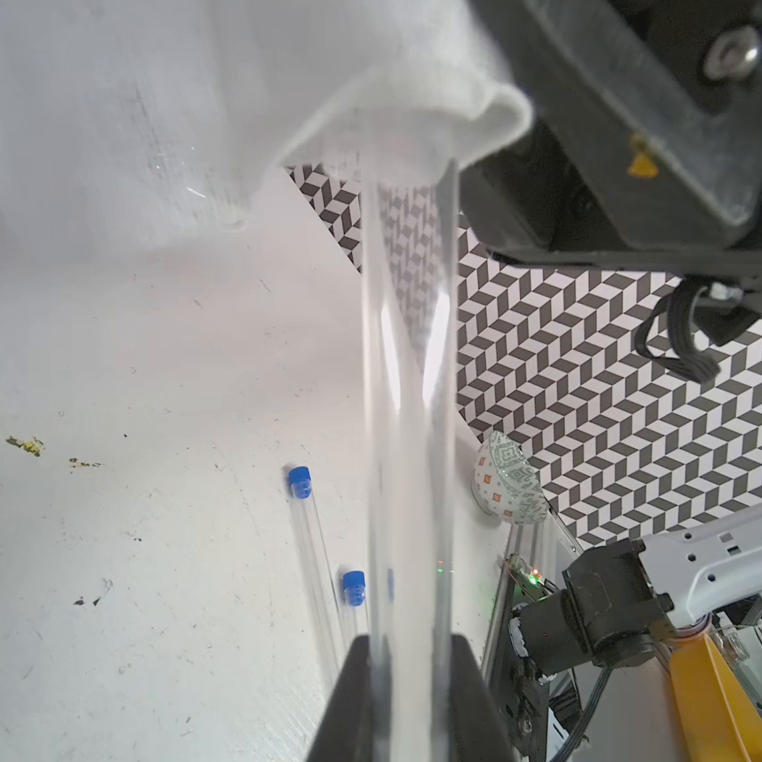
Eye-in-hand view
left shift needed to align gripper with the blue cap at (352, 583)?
yes
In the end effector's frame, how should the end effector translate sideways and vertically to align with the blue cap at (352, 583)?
2.4 centimetres left, 17.6 centimetres down
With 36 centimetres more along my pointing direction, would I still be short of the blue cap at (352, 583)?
no
